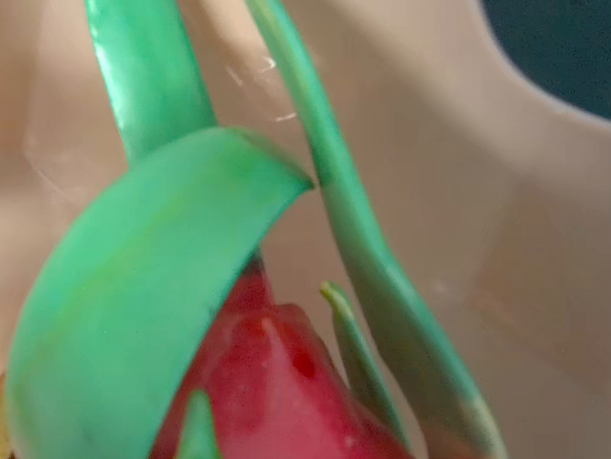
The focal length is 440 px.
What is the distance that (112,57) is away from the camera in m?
0.09

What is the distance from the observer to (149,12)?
9.0 centimetres

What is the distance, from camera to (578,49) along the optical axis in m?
0.15

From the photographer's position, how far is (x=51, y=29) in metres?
0.08

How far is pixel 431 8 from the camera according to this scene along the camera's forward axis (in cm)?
12.6

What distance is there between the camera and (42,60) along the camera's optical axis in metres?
0.09

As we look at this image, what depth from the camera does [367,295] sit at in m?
0.09

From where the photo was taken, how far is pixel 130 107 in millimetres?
87

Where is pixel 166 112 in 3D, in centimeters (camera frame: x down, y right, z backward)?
(-2.3, -2.9, -8.9)

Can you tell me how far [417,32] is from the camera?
123 millimetres

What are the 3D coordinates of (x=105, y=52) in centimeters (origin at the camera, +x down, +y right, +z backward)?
(-3.4, -4.1, -8.6)
